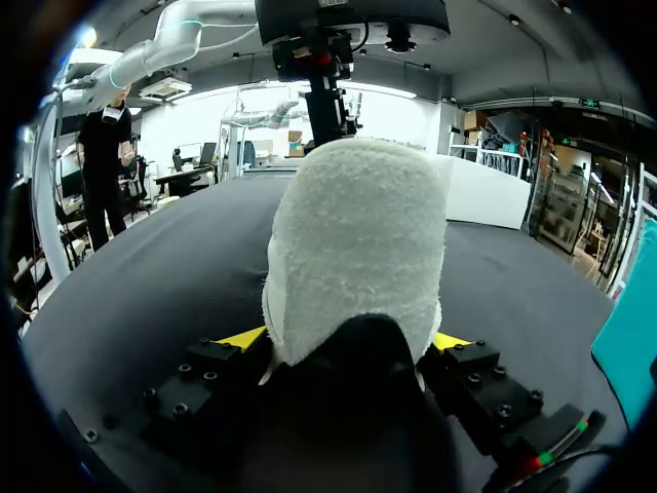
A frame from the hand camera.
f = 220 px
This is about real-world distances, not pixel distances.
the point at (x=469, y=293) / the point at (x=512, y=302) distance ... 5.8 centimetres.
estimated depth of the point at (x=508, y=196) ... 41.9 centimetres.
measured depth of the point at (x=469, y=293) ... 19.4 centimetres.
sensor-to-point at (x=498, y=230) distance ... 42.4 centimetres.
